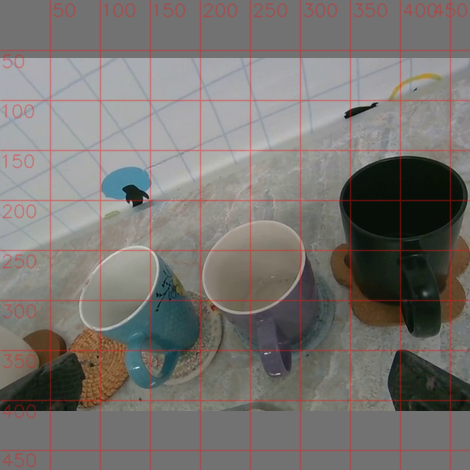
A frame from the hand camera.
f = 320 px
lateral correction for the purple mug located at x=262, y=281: Right 1.2 in.
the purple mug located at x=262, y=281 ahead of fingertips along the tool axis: 8.3 in.
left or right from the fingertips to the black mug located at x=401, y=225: Right.
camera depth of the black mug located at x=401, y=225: 11.5 in.
